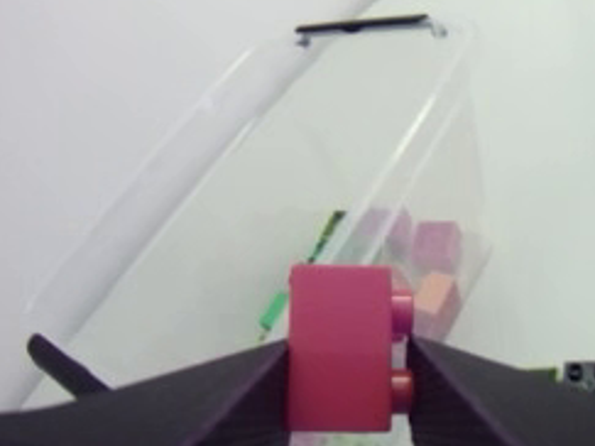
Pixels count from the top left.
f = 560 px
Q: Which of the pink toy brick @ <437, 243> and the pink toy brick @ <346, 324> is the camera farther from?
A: The pink toy brick @ <437, 243>.
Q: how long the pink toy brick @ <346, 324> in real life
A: 3.0 cm.
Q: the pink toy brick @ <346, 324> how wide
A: 1.8 cm.
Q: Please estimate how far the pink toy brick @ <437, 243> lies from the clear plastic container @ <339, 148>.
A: 15.5 cm.
